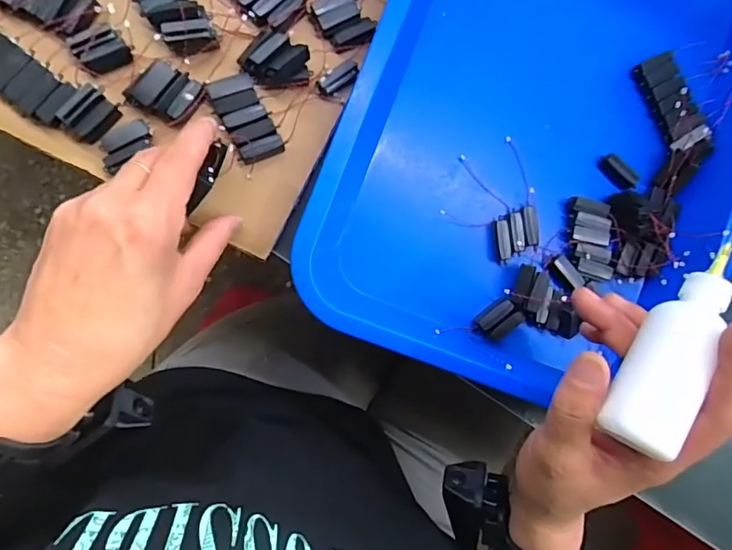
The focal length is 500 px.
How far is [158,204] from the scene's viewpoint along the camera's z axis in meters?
0.23

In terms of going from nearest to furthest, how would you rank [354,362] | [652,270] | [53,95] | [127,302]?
[127,302]
[53,95]
[652,270]
[354,362]

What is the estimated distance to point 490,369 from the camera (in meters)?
0.31

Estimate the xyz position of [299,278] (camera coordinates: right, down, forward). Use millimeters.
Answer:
(-39, 2, 294)

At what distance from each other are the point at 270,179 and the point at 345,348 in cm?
21.0

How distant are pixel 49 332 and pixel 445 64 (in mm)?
291

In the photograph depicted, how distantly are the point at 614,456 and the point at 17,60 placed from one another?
397 mm

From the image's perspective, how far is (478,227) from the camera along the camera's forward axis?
0.35m

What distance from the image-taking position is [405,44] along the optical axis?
1.135ft

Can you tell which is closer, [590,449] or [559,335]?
[590,449]

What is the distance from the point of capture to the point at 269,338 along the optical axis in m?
0.49

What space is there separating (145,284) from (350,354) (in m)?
0.28

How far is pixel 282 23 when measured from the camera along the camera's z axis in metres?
0.31

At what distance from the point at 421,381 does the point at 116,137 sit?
384 mm

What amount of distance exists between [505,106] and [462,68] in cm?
4.1

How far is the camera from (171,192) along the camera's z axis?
0.24 meters

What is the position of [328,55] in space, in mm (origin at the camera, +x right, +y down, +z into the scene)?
(-24, -142, 323)

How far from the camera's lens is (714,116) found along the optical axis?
1.146ft

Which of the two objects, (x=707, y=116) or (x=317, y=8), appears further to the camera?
(x=707, y=116)

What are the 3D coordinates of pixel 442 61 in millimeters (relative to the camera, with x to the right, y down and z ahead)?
(54, -150, 351)

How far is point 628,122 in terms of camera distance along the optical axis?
0.36 metres

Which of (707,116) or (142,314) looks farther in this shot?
(707,116)

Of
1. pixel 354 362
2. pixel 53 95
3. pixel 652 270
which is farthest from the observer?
pixel 354 362
